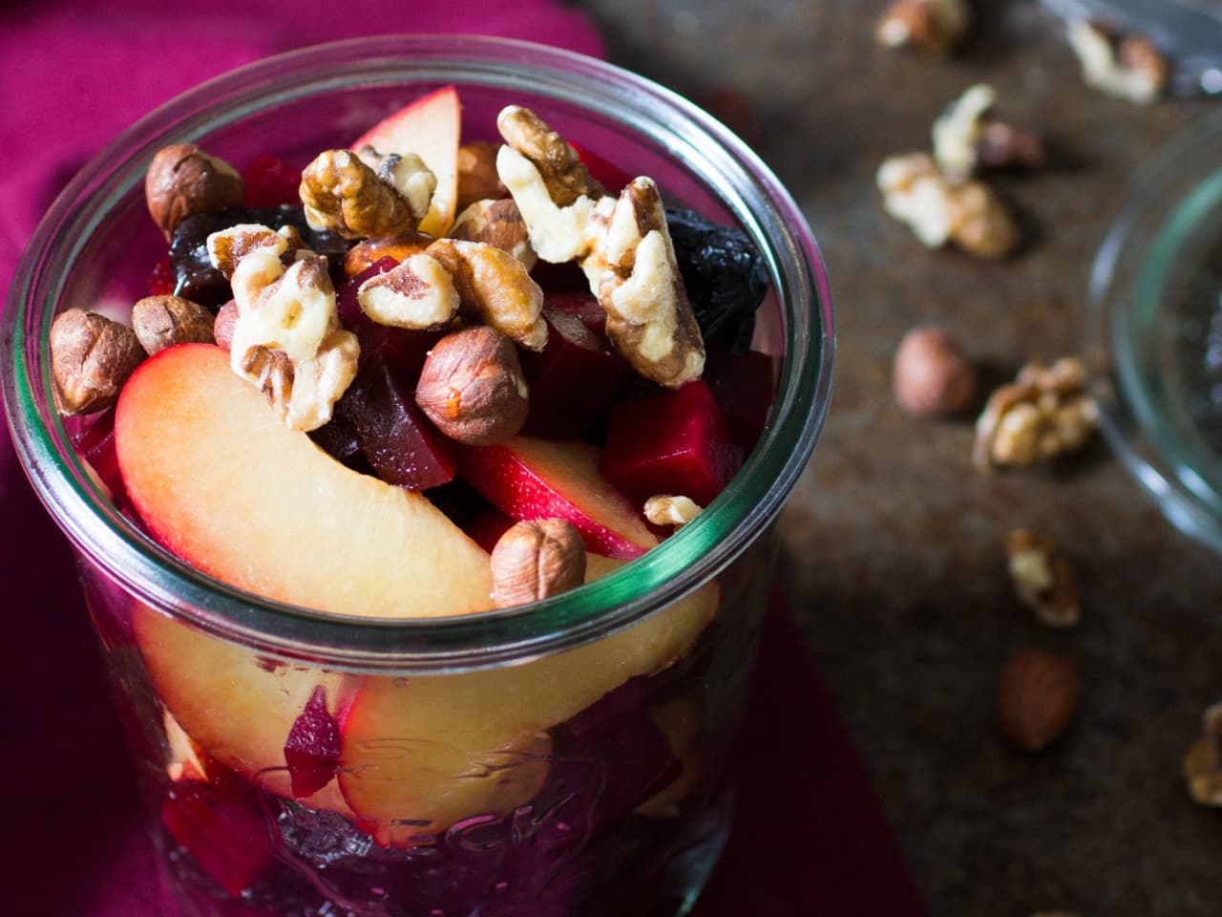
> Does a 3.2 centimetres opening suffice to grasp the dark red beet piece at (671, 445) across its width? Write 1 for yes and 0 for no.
1
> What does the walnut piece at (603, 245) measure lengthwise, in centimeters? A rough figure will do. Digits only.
4
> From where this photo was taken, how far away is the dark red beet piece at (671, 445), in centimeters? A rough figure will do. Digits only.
26
